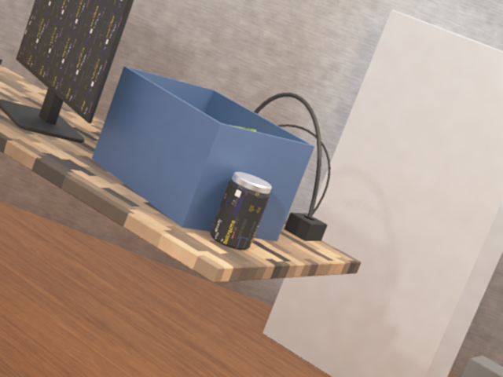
hey which is further back, the monitor at (67, 60) or the jar at (240, 211) -> the monitor
From the viewpoint of this shot, is the point at (136, 162) under 10 ft away? Yes or no? -> yes
Depth estimate for the point at (57, 355), please. -> 10.9 ft
